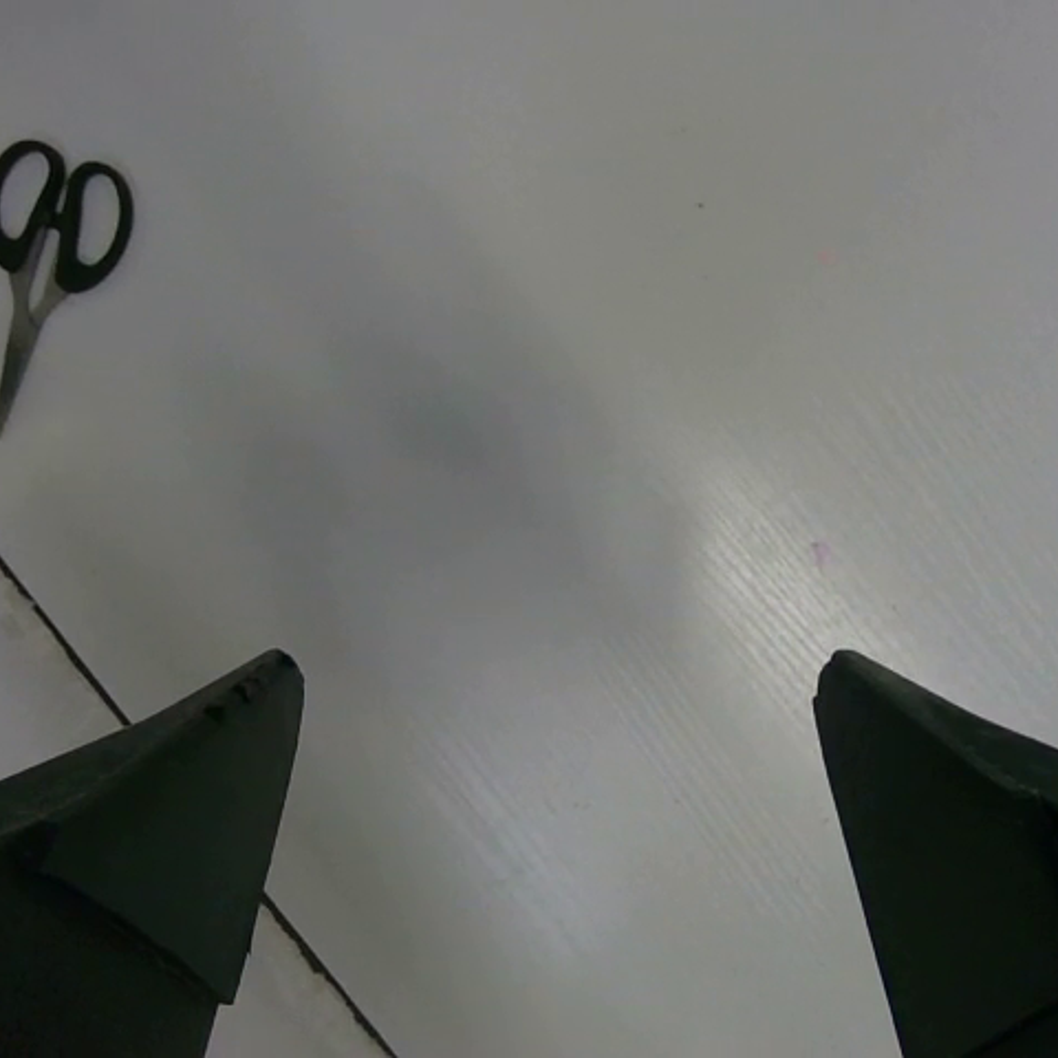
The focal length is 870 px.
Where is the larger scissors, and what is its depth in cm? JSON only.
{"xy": [56, 210], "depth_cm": 33.6}
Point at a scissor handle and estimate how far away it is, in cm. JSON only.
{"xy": [12, 252], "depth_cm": 33.7}
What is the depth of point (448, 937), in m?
0.349
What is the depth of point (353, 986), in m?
0.352
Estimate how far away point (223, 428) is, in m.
0.340
